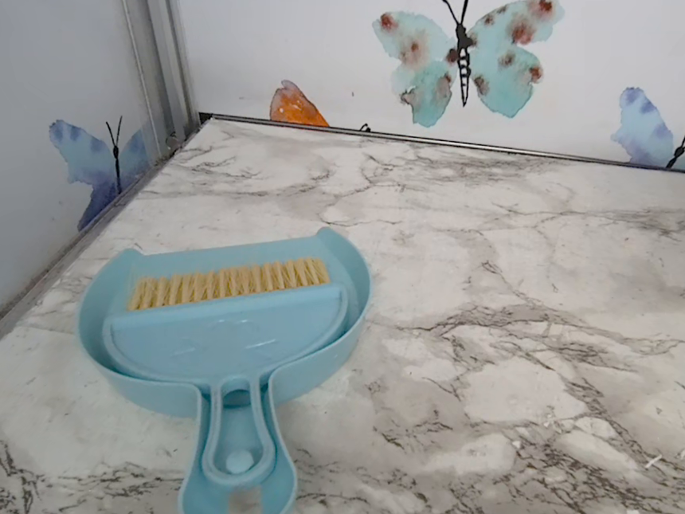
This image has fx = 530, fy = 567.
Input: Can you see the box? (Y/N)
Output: N.
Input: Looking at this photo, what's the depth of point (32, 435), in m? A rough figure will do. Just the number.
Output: 0.24
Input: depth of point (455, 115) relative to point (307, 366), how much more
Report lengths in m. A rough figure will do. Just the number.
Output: 0.22
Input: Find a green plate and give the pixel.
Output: Can't see any green plate.
